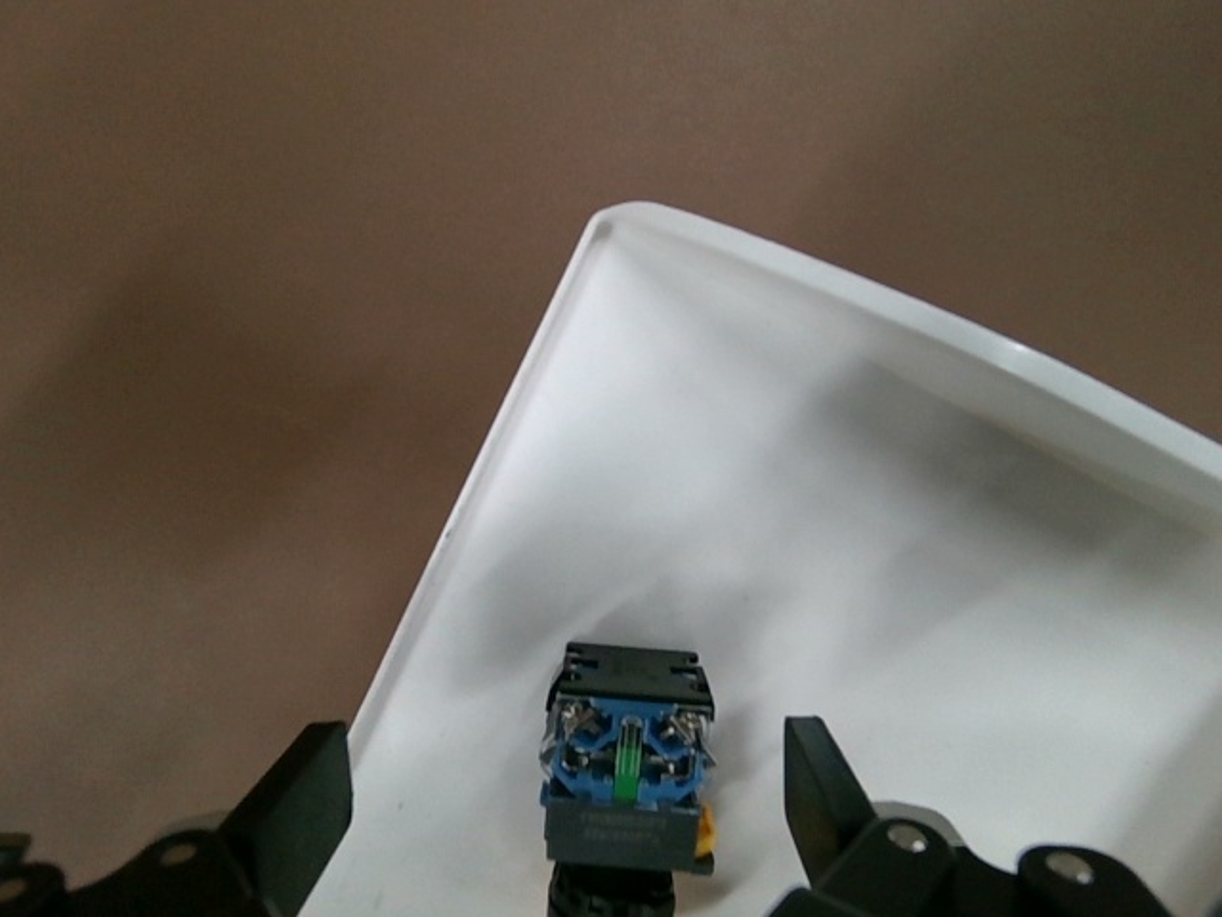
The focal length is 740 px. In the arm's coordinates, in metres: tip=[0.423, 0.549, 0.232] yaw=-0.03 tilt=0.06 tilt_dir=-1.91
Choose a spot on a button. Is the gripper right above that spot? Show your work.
Button: at (631, 776)
Going straight down, the gripper lands at: (567, 730)
Offset right in the image ≈ 0.014 m
Offset up in the image ≈ -0.006 m
Image right, in the arm's axes = (cos(yaw), sin(yaw)) = (cos(-0.03), sin(-0.03)) = (1.000, -0.030)
Image up, in the arm's axes = (-sin(yaw), cos(yaw)) = (0.030, 1.000)
Move = offset right * image right + offset up * image up = 0.014 * (1.000, -0.030) + (-0.006) * (0.030, 1.000) = (0.014, -0.006) m
Goal = tip + move = (0.423, 0.549) + (0.014, -0.006) = (0.437, 0.543) m
Length of the move = sqrt(0.014^2 + (-0.006)^2) = 0.015 m
Lined up (within 0.02 m)? 0.015 < 0.02, so yes
